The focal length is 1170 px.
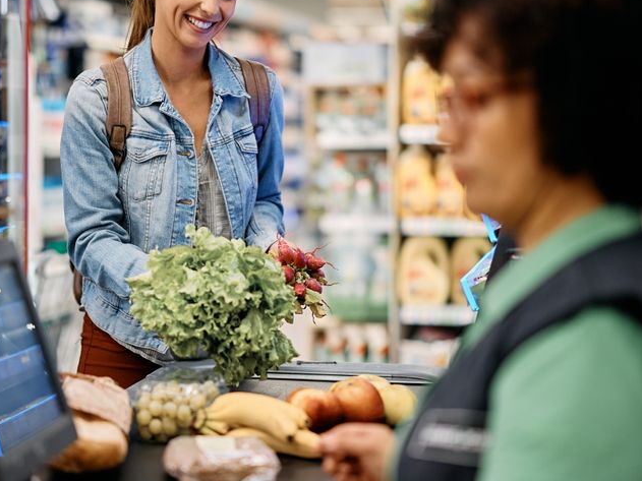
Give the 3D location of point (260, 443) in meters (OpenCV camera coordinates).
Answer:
(-0.09, 0.31, 1.78)

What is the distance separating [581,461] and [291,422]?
39.1 inches

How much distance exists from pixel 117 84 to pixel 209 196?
0.34m

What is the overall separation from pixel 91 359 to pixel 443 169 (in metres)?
3.94

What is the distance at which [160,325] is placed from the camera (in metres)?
2.09

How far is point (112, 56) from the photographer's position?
30.0 ft

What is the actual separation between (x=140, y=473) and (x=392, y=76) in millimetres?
4920

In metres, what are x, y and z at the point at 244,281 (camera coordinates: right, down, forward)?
(-0.14, 0.07, 2.08)

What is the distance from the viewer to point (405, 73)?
21.2ft

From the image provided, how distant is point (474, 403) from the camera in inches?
43.1

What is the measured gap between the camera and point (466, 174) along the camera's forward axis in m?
1.15

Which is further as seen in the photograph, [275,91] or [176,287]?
[275,91]

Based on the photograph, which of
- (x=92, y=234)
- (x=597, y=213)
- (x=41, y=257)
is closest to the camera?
(x=597, y=213)

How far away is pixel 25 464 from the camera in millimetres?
1377

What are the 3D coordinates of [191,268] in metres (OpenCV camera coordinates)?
(-0.24, 0.05, 2.15)

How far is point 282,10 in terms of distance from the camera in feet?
55.1

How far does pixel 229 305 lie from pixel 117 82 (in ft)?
2.75

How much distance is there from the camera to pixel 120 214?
2.61 meters

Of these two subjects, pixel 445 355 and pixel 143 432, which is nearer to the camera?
pixel 143 432

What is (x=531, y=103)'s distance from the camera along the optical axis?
1.08 meters

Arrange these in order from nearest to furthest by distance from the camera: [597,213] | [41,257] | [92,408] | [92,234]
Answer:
[597,213]
[92,408]
[92,234]
[41,257]

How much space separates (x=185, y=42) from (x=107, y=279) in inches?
23.8
